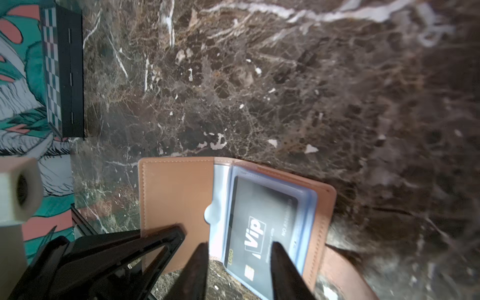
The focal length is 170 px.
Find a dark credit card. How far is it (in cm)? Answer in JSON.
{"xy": [264, 208], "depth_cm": 13.2}
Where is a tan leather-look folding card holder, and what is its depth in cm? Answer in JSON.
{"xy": [184, 189], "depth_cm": 14.7}
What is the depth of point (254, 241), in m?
0.14
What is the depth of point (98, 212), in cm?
39.0
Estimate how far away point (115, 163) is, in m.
0.31
